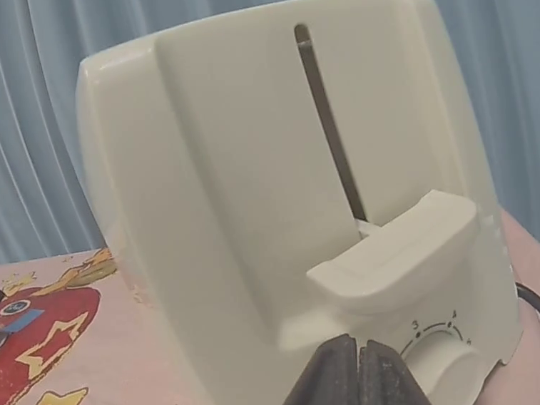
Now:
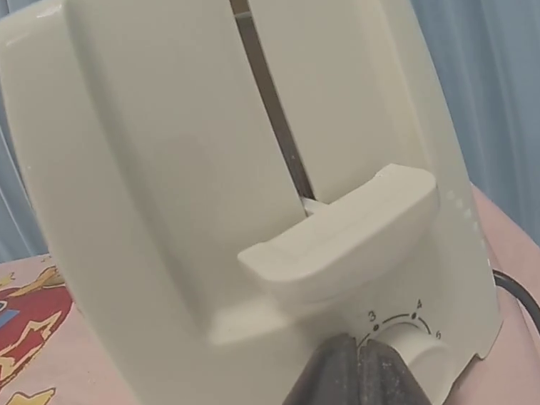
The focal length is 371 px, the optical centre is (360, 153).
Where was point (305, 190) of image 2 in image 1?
[359, 212]
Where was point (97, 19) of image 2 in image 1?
[184, 62]
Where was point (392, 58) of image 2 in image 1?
[436, 93]
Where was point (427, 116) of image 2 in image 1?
[465, 145]
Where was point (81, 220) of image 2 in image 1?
[171, 243]
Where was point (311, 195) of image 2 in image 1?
[364, 218]
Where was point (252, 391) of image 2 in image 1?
hidden
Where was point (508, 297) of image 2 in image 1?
[528, 308]
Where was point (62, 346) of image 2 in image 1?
[92, 347]
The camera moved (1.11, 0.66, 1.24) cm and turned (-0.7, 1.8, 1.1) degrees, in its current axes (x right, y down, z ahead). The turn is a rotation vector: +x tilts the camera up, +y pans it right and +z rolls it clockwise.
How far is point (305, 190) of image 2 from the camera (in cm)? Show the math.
Match in image 1: (359, 212)
Lens distortion: small
With the camera's turn undone = (359, 212) rotated by (0.7, -1.8, -1.1) degrees = (348, 208)
Shift in x = 348 − 305 = 43 px
Pixels from centre = 348 − 360 = -12 px
Depth = (focal length × move right − pixels from centre × move ahead) ÷ shift = (371 × 1.11 − (-12) × 1.24) ÷ 43 = (411.81 − (-14.88)) ÷ 43 = 426.69 ÷ 43 = 9.9 cm
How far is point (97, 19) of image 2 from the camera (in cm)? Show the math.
Match in image 1: (184, 62)
Lens distortion: too large to triangulate
Depth by eye ≈ 6.3 cm
